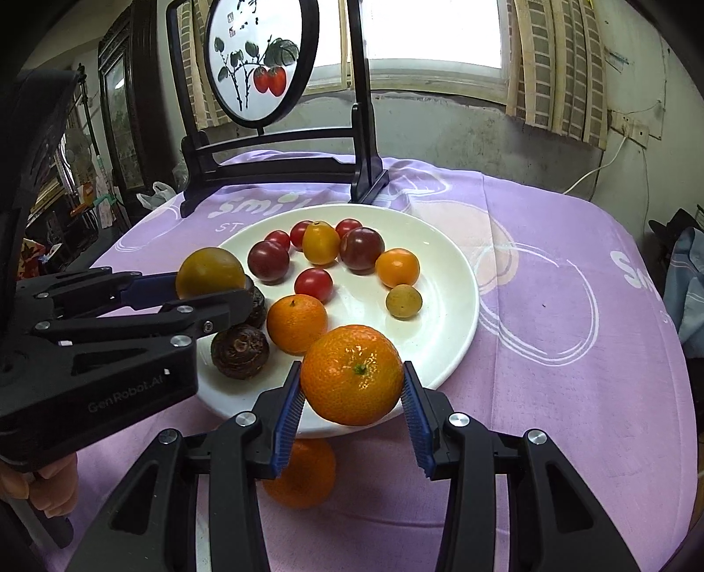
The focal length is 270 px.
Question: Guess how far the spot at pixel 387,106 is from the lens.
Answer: Approximately 29.9 inches

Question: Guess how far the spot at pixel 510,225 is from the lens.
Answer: Approximately 11.1 inches

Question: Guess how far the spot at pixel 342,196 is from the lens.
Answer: Approximately 14.8 inches

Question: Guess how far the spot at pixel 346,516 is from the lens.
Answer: Approximately 4.7 inches

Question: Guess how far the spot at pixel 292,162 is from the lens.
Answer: Approximately 14.7 inches

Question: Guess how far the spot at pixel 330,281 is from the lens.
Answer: Approximately 8.6 inches

